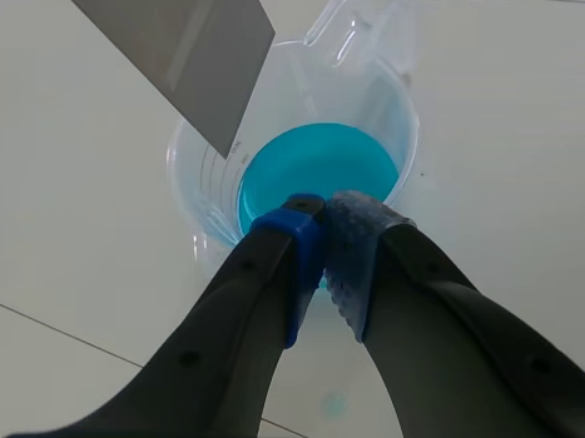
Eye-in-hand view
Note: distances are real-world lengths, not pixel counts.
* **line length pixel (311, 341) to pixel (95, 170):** 177mm.
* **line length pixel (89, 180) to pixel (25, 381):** 123mm.
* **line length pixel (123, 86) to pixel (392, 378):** 294mm.
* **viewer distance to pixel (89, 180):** 312mm.
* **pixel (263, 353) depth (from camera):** 90mm.
